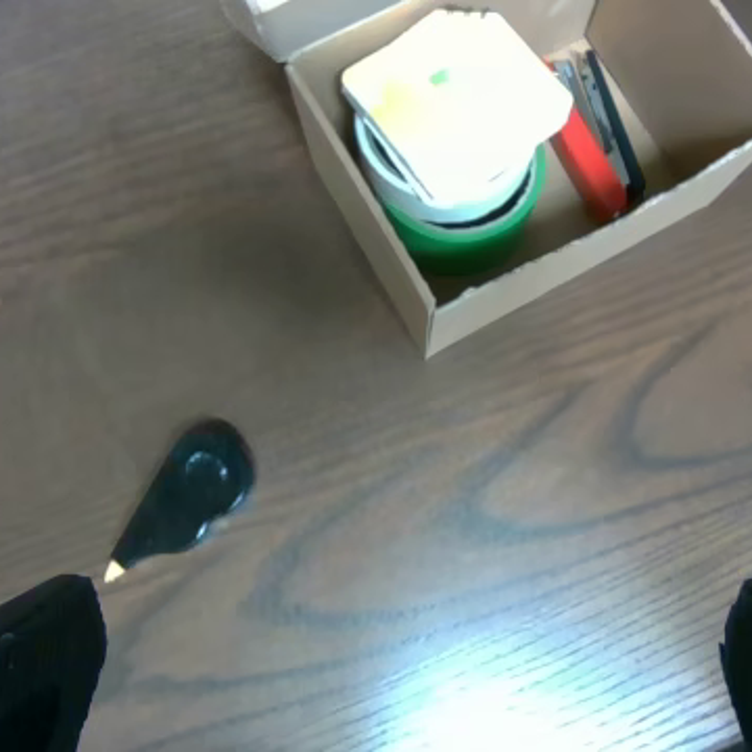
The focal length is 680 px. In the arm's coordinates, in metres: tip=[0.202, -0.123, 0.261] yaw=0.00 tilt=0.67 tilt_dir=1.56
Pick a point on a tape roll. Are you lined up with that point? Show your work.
Tape roll: at (395, 195)
Spot straight below the gripper: (398, 547)
Offset right in the image ≈ -0.003 m
Offset up in the image ≈ 0.161 m
Image right, in the arm's axes = (cos(yaw), sin(yaw)) = (cos(0.00), sin(0.00)) = (1.000, 0.000)
Image up, in the arm's axes = (-sin(yaw), cos(yaw)) = (0.000, 1.000)
Move = offset right × image right + offset up × image up = -0.003 × (1.000, 0.000) + 0.161 × (0.000, 1.000) = (-0.003, 0.161) m
New position = tip + move = (0.202, -0.123) + (-0.003, 0.161) = (0.199, 0.038) m
Length of the move = √((-0.003)² + 0.161²) = 0.161 m
Lined up (within 0.02 m)? 0.161 ≥ 0.02, so no
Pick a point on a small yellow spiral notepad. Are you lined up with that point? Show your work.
Small yellow spiral notepad: at (460, 101)
Spot straight below the gripper: (398, 547)
Offset right in the image ≈ 0.026 m
Offset up in the image ≈ 0.199 m
Image right, in the arm's axes = (cos(yaw), sin(yaw)) = (cos(0.00), sin(0.00)) = (1.000, 0.000)
Image up, in the arm's axes = (-sin(yaw), cos(yaw)) = (0.000, 1.000)
Move = offset right × image right + offset up × image up = 0.026 × (1.000, 0.000) + 0.199 × (0.000, 1.000) = (0.026, 0.199) m
New position = tip + move = (0.202, -0.123) + (0.026, 0.199) = (0.228, 0.076) m
Length of the move = √(0.026² + 0.199²) = 0.201 m
Lined up (within 0.02 m)? 0.201 ≥ 0.02, so no
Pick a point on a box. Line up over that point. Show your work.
Box: at (707, 107)
Spot straight below the gripper: (398, 547)
Offset right in the image ≈ 0.156 m
Offset up in the image ≈ 0.223 m
Image right, in the arm's axes = (cos(yaw), sin(yaw)) = (cos(0.00), sin(0.00)) = (1.000, 0.000)
Image up, in the arm's axes = (-sin(yaw), cos(yaw)) = (0.000, 1.000)
Move = offset right × image right + offset up × image up = 0.156 × (1.000, 0.000) + 0.223 × (0.000, 1.000) = (0.156, 0.223) m
New position = tip + move = (0.202, -0.123) + (0.156, 0.223) = (0.358, 0.100) m
Length of the move = √(0.156² + 0.223²) = 0.272 m
Lined up before moving (within 0.02 m)? 0.272 ≥ 0.02, so no
